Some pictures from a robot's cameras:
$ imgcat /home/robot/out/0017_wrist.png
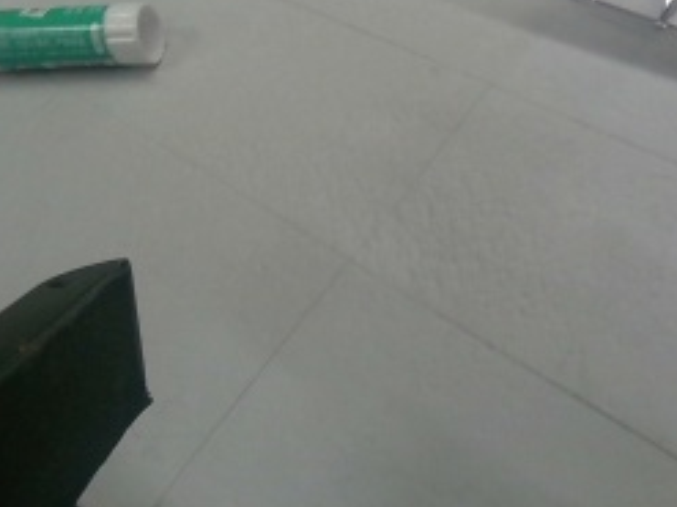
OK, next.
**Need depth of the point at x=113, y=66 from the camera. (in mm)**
about 271 mm

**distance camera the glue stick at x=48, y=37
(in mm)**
about 255 mm

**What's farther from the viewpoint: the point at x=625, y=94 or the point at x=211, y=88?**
the point at x=211, y=88

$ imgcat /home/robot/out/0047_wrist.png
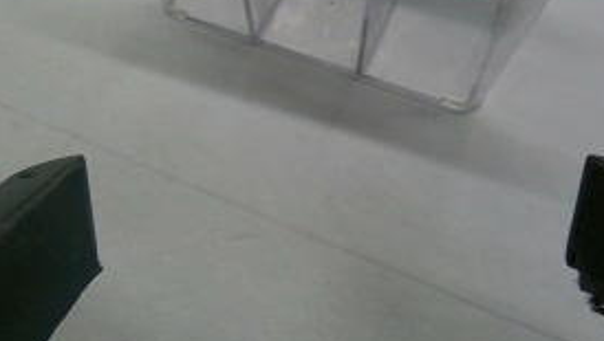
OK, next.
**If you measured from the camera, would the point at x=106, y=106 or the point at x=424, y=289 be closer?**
the point at x=424, y=289

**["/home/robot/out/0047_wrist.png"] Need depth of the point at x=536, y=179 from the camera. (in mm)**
about 156 mm

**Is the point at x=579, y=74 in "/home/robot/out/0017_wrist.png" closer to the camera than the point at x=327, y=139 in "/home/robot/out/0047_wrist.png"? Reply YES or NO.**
NO

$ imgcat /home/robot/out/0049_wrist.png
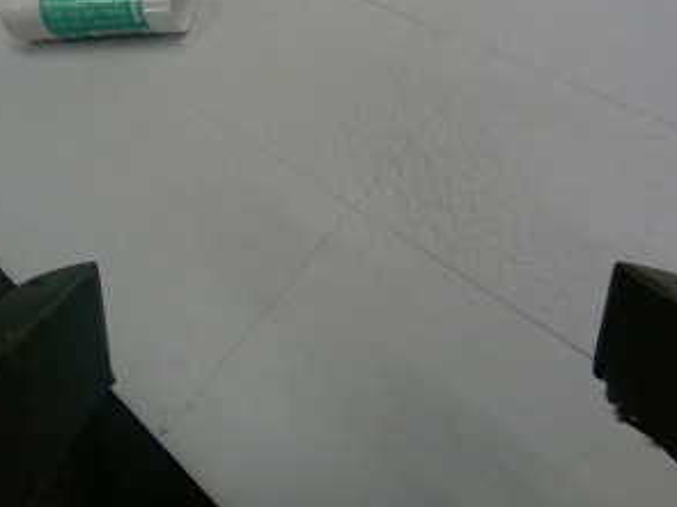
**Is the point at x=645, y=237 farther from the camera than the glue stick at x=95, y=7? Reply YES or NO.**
NO

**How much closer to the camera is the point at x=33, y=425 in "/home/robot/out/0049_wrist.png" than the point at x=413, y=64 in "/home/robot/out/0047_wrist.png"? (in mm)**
108 mm

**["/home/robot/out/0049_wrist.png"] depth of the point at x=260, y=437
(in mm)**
about 164 mm

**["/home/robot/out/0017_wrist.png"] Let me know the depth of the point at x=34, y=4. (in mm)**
about 305 mm

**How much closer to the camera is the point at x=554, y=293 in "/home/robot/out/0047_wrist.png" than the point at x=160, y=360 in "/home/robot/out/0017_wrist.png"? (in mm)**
56 mm

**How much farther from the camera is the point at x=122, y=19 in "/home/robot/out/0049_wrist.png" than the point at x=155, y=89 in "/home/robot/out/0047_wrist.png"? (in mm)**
59 mm

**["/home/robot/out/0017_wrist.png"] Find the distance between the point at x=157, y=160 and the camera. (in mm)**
about 241 mm

